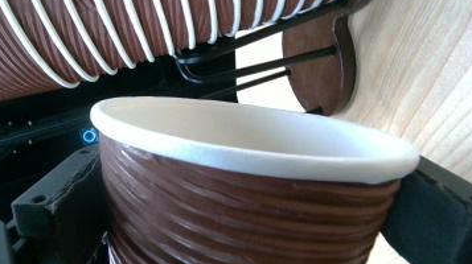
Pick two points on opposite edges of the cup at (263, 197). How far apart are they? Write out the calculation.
Actual size ≈ 6.5 cm
Endpoints: (109, 197), (393, 197)
Size in the image = 393 − 109 = 284 px
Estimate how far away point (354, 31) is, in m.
0.208
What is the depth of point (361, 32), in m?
0.201
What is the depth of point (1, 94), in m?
0.170
